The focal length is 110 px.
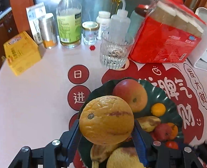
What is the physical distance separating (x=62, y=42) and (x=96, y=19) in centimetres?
13.4

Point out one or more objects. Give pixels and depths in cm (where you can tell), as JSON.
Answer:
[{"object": "yellow box", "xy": [21, 51], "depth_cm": 24.3}, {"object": "red paper-roll package", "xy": [164, 39], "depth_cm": 24.0}, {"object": "ribbed drinking glass", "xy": [114, 53]}, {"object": "dark green plate", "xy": [156, 96], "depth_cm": 24.4}, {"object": "squeeze bottle", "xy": [120, 21], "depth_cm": 28.1}, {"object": "green-labelled bottle", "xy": [68, 20], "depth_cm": 24.7}]

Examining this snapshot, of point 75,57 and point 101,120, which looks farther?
point 75,57

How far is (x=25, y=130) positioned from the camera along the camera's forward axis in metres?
0.18

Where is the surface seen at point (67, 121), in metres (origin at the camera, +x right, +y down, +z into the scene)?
(-0.073, 0.075, 0.207)

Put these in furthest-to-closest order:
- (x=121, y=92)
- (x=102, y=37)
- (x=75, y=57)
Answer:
(x=75, y=57), (x=102, y=37), (x=121, y=92)

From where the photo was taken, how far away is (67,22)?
9.91 inches

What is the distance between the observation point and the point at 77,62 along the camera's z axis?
298 mm

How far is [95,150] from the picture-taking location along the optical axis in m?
0.15

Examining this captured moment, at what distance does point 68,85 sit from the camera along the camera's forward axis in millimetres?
254

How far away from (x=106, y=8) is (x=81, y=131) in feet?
1.26

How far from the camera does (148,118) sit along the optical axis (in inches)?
7.20

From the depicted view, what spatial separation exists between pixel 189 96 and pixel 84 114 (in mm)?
359

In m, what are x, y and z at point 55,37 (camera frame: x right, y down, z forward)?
(-0.153, -0.152, 0.309)

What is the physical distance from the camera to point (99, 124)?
93mm

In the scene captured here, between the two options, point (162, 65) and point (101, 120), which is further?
point (162, 65)

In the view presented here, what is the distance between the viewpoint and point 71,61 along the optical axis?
29.9 cm

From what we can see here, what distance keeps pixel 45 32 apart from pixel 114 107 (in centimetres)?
31.4
